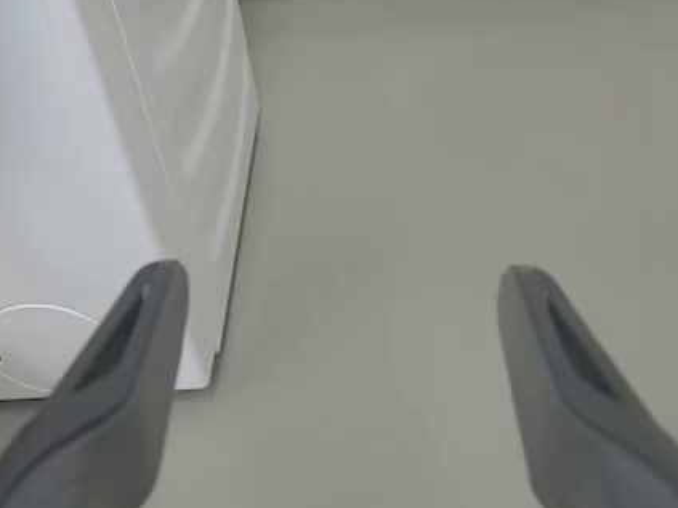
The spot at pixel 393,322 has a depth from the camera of 66.4 cm.
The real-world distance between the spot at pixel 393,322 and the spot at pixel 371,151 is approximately 24.8 cm.
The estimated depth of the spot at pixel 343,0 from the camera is 113.5 cm.
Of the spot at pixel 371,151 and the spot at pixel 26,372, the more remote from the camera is the spot at pixel 371,151.
